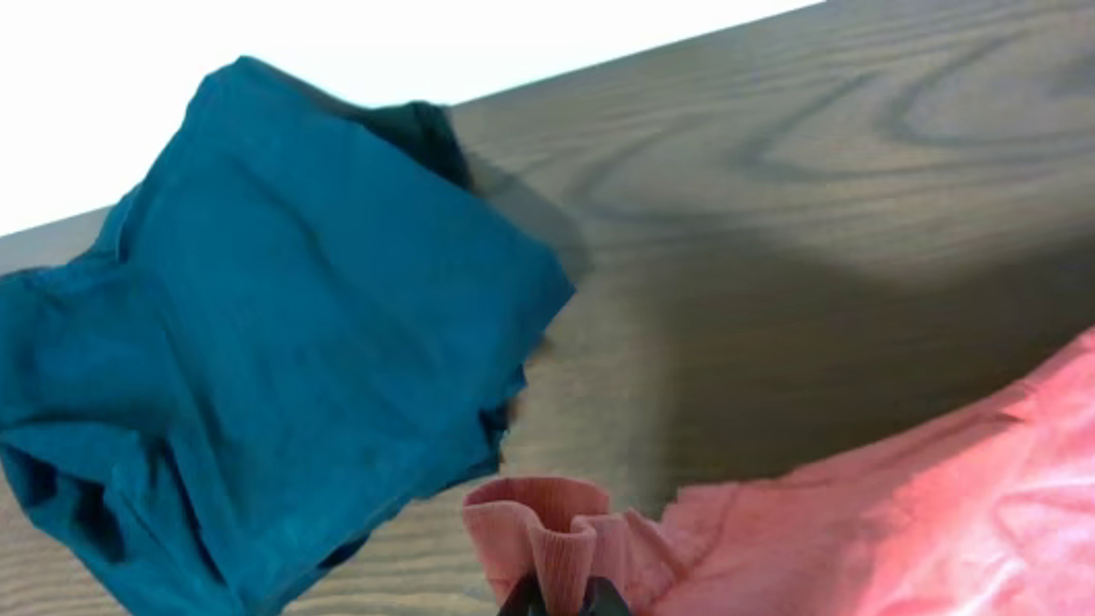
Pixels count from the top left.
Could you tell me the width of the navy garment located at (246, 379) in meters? 0.319
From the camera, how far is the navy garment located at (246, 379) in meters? 0.362
